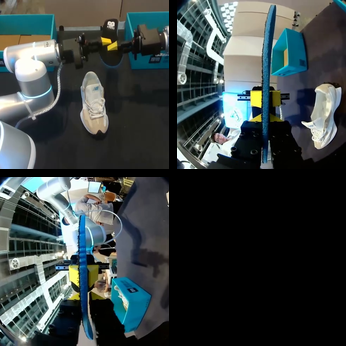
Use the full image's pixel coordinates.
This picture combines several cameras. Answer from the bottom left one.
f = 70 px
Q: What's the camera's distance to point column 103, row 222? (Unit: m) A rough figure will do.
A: 0.9
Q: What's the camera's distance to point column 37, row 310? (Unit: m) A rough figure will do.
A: 3.6
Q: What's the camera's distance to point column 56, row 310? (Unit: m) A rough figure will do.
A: 5.0
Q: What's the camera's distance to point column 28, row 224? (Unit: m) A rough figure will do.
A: 3.5
